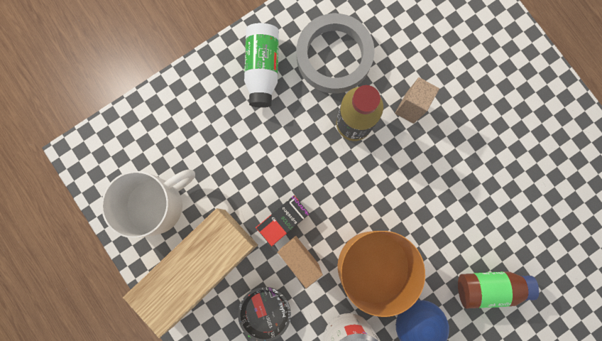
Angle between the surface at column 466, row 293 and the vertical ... 2 degrees
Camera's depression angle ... 83 degrees
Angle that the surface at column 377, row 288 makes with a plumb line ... 90 degrees
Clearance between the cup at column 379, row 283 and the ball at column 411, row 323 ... 0.01 metres
